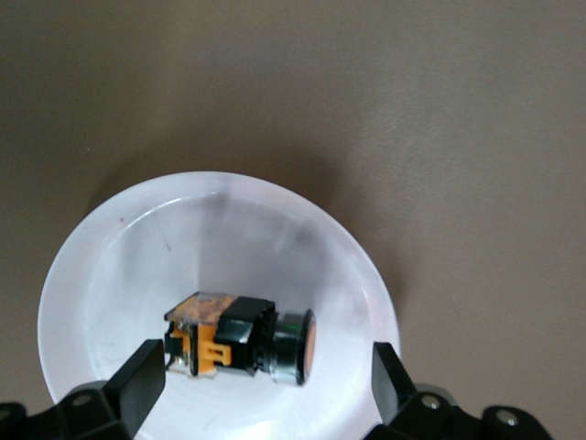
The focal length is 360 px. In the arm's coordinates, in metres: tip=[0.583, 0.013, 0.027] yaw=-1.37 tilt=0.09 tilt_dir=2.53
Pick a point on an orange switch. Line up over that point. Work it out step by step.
Orange switch: pixel (240, 337)
Going straight down, the gripper lands at: (271, 350)
Offset right in the picture ≈ -0.013 m
Offset up in the picture ≈ 0.010 m
Picture right, in the arm's axes = (cos(yaw), sin(yaw)) = (cos(-1.37), sin(-1.37)) = (0.199, -0.980)
Picture up, in the arm's axes = (-sin(yaw), cos(yaw)) = (0.980, 0.199)
Move = offset right × picture right + offset up × picture up = -0.013 × (0.199, -0.980) + 0.010 × (0.980, 0.199) = (0.007, 0.015) m
New position = tip + move = (0.583, 0.013) + (0.007, 0.015) = (0.590, 0.028) m
Distance to move = √(0.007² + 0.015²) = 0.017 m
Lined up before moving (within 0.02 m)? 0.017 < 0.02, so yes
